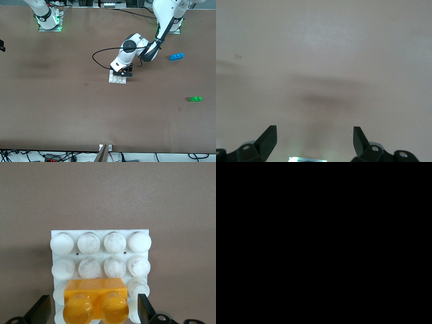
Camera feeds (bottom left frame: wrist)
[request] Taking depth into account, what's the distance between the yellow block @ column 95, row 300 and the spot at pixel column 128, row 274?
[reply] I get 62 millimetres.
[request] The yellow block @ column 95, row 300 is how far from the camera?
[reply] 149 millimetres or so.
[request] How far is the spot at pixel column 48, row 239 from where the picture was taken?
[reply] Around 189 millimetres.
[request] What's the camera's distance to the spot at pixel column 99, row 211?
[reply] Looks like 190 millimetres.
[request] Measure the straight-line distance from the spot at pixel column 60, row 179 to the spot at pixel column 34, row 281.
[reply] Straight line: 137 millimetres.
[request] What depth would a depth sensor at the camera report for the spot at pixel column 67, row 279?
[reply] Estimated at 180 millimetres.
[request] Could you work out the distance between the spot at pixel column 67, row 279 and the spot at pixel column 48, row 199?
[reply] I'd say 102 millimetres.
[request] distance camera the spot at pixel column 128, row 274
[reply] 195 millimetres.
